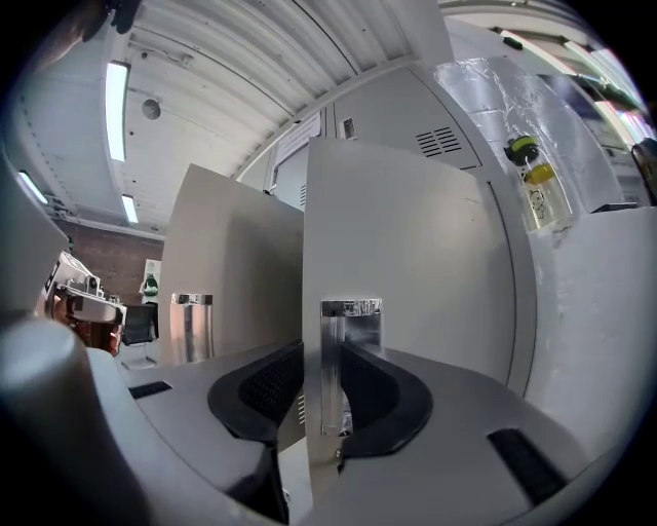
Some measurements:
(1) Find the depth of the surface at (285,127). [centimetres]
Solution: 124.7 centimetres.
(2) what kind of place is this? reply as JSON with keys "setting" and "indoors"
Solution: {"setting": "office or lab-like room", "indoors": true}
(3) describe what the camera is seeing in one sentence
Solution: A fisheye view from a gripper with black fingertips in front of light grey panels with shiny metal handles, with a clear bottle to the right and a room with furniture in the background.
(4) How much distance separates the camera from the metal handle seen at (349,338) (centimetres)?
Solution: 10.7 centimetres.
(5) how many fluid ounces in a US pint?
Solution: There are 16 US fluid ounces in a US pint.
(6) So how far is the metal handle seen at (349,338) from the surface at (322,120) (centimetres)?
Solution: 58.3 centimetres.
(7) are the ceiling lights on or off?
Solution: They're on
